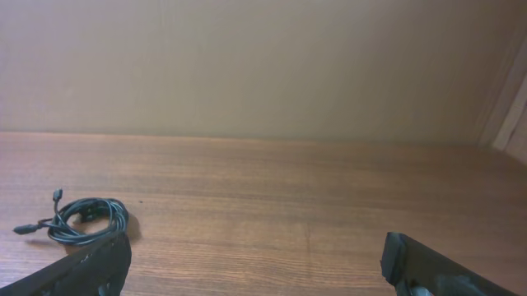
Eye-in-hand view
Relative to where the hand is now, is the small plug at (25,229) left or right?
left
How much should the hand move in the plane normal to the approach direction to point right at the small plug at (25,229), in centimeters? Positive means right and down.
-30.3, 16.5
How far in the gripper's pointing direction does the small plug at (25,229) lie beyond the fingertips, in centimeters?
19.0
